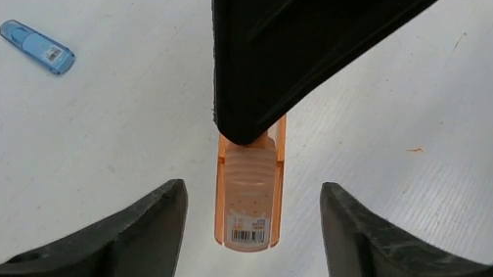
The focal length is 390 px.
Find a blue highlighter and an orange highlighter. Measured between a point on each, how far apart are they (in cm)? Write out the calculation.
Blue highlighter: at (39, 46), depth ≈ 35.8 cm
Orange highlighter: at (249, 170), depth ≈ 13.8 cm
Offset in the image plane ≈ 23.2 cm
Depth offset = 35.8 - 13.8 = 22.0 cm
Straight-line distance = sqrt(offset in the image plane^2 + depth offset^2) = sqrt(23.2^2 + 22.0^2) = 32.0 cm
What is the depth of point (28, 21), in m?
0.38
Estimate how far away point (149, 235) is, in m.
0.11
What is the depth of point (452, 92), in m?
0.33
